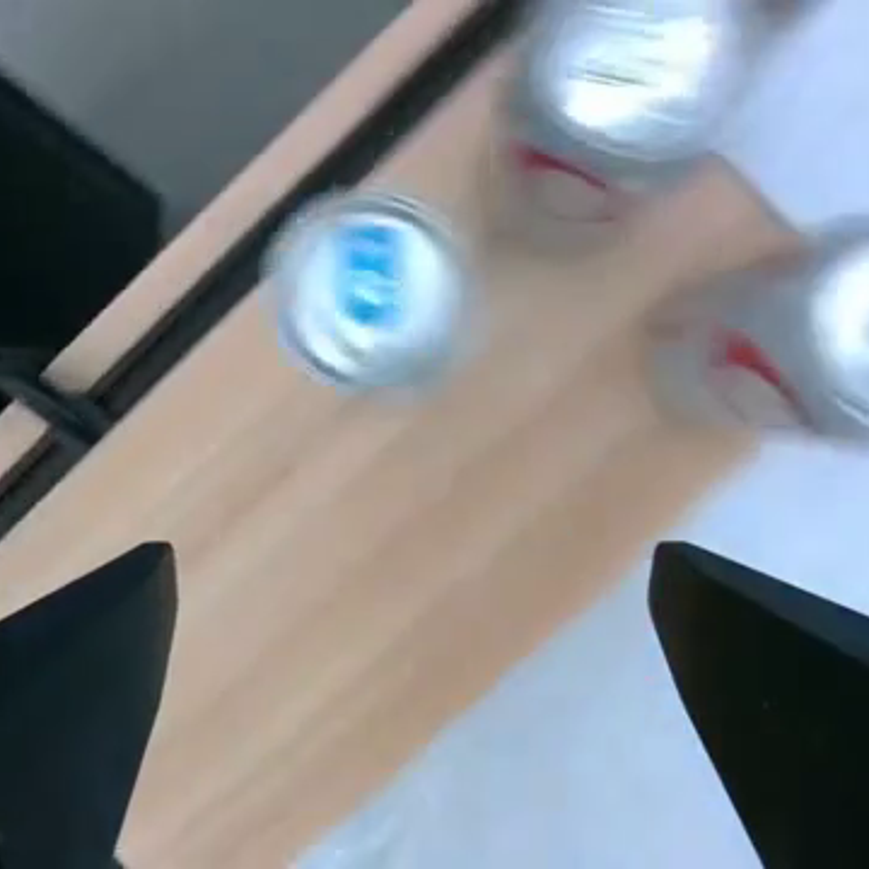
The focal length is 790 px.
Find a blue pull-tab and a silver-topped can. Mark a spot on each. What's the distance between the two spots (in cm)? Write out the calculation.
Blue pull-tab: at (370, 240), depth: about 19.7 cm
Silver-topped can: at (633, 68), depth: about 19.9 cm
Difference across the image: about 8.1 cm
Depth difference = 19.9 - 19.7 = 0.2 cm
Total distance = sqrt(difference across the image^2 + depth difference^2) = sqrt(8.1^2 + 0.2^2) = 8.1 cm
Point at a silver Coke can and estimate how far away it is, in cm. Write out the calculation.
Location: (843, 346)
Opposite edges: (833, 225), (833, 438)
Size in the image = 438 - 225 = 213 px
Physical size: about 5.7 cm
Depth = focal length * physical size / size in the image = 790 * 5.7 / 213 = 21.1 cm
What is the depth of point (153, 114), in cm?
110.0
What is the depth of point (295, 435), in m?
0.328
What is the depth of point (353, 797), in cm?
33.3
